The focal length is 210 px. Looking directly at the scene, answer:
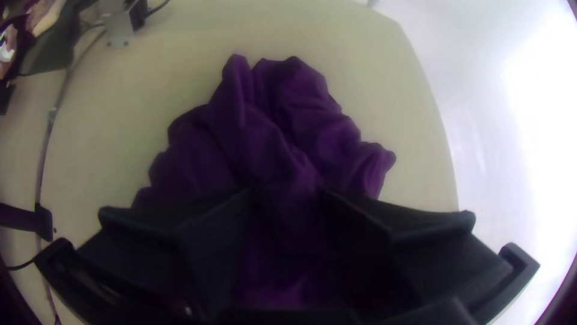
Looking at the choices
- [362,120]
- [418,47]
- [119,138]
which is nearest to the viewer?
[119,138]

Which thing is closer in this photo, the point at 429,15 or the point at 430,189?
the point at 430,189

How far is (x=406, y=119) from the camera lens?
35.1 centimetres

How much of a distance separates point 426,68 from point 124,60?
79.6 cm

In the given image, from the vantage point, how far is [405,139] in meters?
0.331

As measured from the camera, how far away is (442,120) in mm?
404

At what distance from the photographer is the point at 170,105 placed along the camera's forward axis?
227mm

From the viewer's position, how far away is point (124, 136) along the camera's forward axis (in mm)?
193

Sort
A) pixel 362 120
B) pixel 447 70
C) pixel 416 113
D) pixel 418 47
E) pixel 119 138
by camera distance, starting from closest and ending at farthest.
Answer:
pixel 119 138, pixel 362 120, pixel 416 113, pixel 447 70, pixel 418 47

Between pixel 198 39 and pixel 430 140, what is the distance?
47.2cm

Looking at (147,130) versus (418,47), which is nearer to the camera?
(147,130)

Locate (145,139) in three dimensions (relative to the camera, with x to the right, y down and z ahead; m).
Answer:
(-0.171, 0.002, 0.202)

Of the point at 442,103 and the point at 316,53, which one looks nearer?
the point at 316,53

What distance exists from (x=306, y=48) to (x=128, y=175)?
1.079ft

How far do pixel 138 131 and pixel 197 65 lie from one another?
12.2cm

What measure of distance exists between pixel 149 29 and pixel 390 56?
1.661 feet

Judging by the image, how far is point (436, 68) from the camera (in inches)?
20.41

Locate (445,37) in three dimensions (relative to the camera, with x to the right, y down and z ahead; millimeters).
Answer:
(508, -327, 467)

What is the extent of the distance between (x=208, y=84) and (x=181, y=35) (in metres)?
0.115

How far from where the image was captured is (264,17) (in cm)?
33.6

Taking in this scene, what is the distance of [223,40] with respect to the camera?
11.33 inches

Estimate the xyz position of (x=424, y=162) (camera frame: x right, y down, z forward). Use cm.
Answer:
(25.7, 4.7, 32.9)

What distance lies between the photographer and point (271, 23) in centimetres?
33.4
